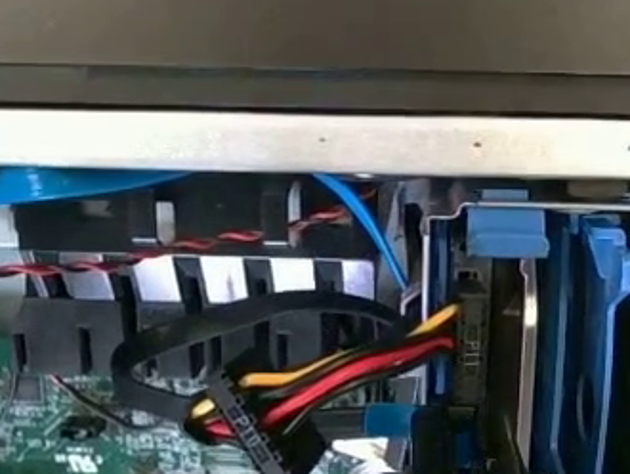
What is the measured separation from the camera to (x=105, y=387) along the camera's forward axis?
12.99 inches

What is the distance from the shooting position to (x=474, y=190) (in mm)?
156

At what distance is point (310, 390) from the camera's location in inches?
6.42

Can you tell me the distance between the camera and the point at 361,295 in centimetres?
22.1

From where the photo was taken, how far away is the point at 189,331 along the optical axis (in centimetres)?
21.4

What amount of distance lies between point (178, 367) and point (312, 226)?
0.065m

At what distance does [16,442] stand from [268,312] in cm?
18.4

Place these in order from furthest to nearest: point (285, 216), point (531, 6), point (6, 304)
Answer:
1. point (6, 304)
2. point (285, 216)
3. point (531, 6)

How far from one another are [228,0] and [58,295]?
137 mm

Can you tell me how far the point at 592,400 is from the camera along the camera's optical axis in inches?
7.56

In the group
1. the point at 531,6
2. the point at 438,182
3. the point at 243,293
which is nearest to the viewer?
the point at 531,6

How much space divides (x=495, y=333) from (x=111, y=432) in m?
0.224

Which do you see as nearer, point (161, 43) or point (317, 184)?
point (161, 43)

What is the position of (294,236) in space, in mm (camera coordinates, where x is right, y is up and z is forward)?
(-5, 0, 212)

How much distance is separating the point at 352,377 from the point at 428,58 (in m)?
0.072

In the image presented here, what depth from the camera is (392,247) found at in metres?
0.210

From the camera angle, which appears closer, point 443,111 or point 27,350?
point 443,111

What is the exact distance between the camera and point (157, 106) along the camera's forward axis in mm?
143

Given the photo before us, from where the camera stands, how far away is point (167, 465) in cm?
33.6

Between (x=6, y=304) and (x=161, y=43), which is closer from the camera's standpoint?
(x=161, y=43)

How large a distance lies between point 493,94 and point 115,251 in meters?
0.130

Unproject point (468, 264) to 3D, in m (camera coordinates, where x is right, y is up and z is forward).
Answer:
(0.033, -0.006, 0.161)

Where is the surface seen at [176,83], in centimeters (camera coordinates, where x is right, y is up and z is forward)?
(-2.5, 2.8, 14.1)
